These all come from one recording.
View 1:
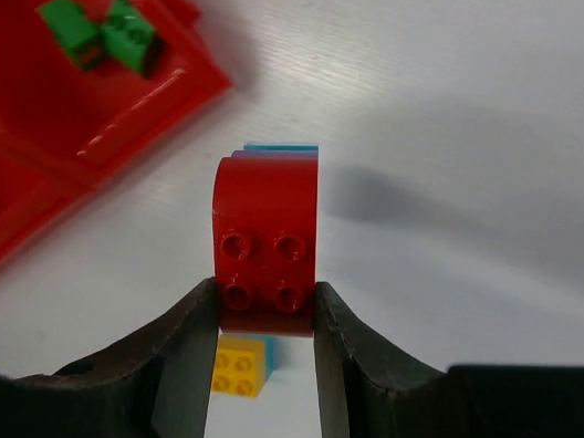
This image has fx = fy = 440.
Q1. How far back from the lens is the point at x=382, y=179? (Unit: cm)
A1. roughly 26.1 centimetres

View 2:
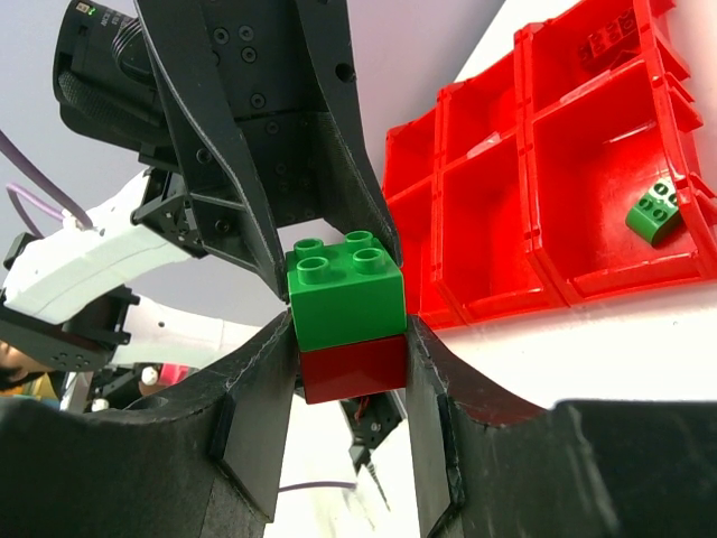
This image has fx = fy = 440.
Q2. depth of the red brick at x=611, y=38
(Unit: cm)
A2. roughly 45.0 centimetres

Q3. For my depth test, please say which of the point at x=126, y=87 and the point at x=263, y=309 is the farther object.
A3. the point at x=263, y=309

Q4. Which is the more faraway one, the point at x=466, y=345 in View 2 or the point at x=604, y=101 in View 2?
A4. the point at x=466, y=345 in View 2

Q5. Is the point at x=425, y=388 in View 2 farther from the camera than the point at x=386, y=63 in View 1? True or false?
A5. false

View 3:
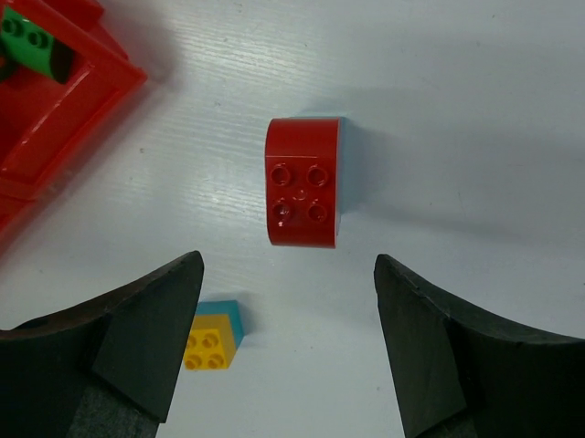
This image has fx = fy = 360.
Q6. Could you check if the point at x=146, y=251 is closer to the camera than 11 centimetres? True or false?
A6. false

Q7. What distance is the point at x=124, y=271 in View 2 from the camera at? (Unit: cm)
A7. roughly 35.7 centimetres

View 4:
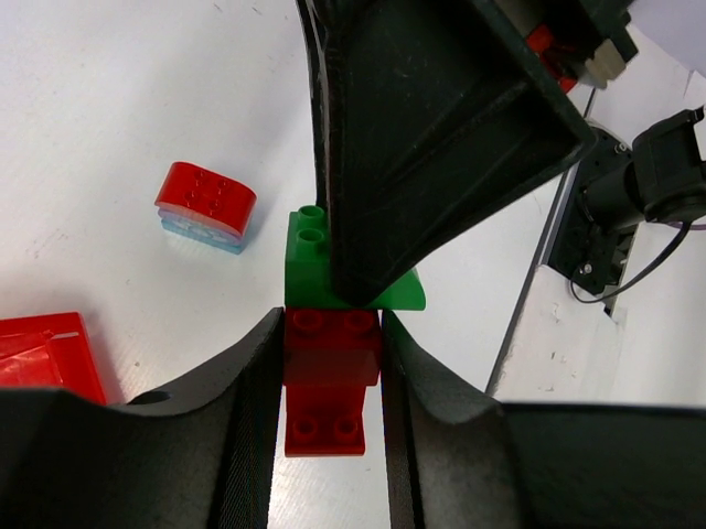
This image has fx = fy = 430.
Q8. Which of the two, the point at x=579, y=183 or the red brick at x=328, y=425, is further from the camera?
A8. the point at x=579, y=183

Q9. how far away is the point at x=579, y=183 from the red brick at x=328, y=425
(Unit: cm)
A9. roughly 43.9 centimetres

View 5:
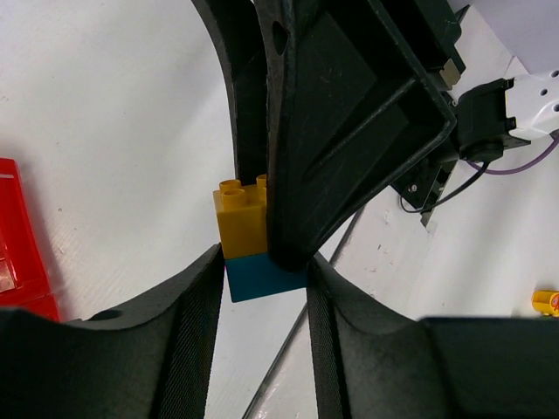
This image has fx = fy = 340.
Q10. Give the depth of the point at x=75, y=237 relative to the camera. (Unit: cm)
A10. roughly 32.8 centimetres

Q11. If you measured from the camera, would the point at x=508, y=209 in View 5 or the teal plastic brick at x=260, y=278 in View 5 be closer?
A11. the teal plastic brick at x=260, y=278 in View 5

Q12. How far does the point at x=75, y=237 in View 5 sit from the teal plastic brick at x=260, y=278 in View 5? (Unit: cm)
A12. roughly 27.3 centimetres

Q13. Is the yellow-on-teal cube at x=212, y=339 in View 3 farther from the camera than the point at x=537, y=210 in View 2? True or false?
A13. false

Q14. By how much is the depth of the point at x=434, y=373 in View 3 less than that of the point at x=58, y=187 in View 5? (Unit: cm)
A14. 24.4 centimetres

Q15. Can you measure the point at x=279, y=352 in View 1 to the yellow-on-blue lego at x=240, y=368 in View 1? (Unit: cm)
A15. roughly 4.1 centimetres

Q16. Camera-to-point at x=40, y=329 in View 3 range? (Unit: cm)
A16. roughly 7.2 centimetres

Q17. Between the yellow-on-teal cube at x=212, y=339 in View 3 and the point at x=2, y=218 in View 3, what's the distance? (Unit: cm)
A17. roughly 16.4 centimetres

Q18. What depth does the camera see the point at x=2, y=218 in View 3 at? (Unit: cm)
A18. roughly 23.9 centimetres

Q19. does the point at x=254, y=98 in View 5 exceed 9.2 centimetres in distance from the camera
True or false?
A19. true

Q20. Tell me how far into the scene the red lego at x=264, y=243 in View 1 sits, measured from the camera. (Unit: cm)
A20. roughly 13.2 centimetres

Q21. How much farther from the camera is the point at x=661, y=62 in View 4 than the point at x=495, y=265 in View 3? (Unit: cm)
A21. 34.6 centimetres

